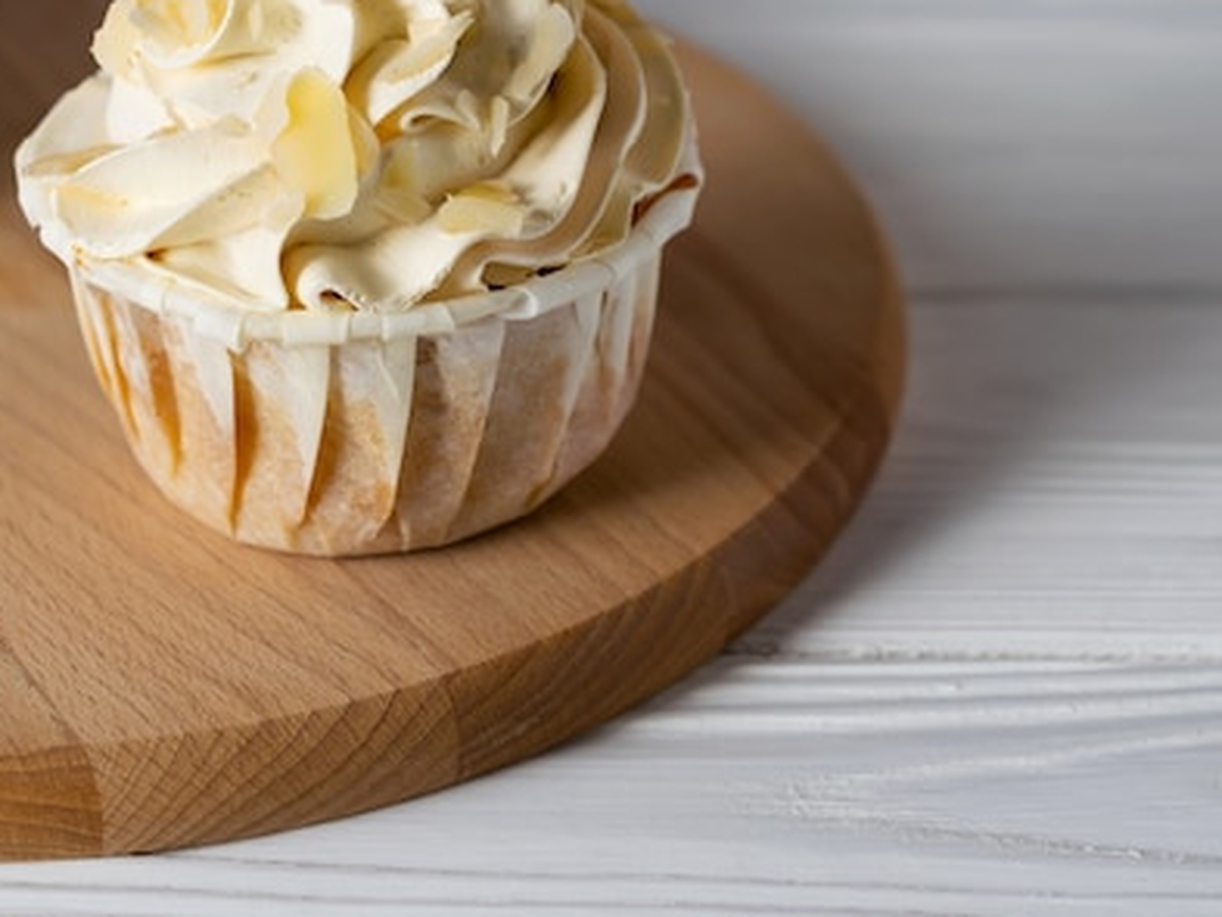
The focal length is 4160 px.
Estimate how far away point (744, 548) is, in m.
0.48
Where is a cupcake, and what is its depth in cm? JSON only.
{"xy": [365, 197], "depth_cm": 45.7}
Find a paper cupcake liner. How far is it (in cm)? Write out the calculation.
Pixel: (377, 399)
Edge pixels: (122, 424), (638, 374)
Apparent size = √((638 − 122)² + (424 − 374)²) = 518 px
True size ≈ 5.9 cm
Distance = focal length × true size / apparent size = 4160 × 5.9 / 518 = 47.4 cm
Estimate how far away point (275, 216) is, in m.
0.46
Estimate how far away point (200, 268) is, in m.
0.46
